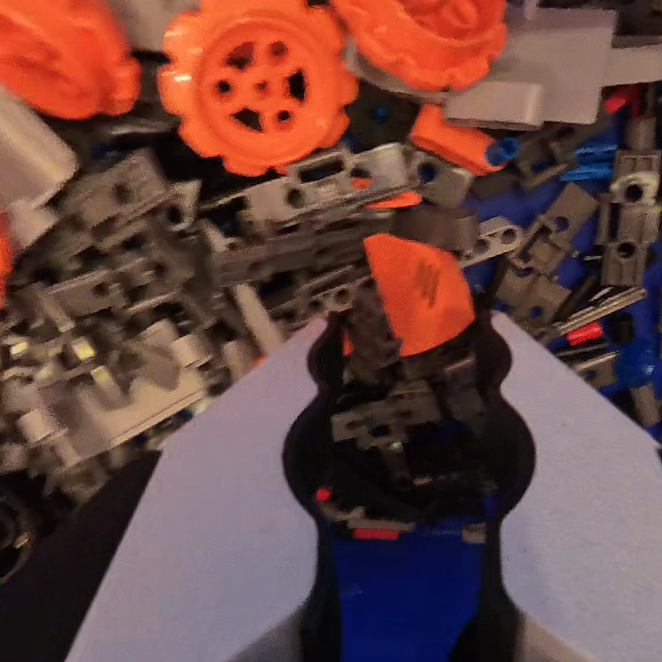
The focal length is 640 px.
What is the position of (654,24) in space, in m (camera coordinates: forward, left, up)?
(0.153, -0.079, 0.074)

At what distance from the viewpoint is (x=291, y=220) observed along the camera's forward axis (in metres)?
0.161

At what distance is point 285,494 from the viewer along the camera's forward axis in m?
0.085

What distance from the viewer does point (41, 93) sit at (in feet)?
0.498

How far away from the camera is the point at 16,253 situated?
0.158 m

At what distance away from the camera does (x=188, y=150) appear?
0.163m

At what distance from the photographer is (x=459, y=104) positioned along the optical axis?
0.467 feet

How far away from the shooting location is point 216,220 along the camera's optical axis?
0.562 ft

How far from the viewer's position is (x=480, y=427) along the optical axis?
0.654ft

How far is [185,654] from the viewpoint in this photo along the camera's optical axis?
66 millimetres
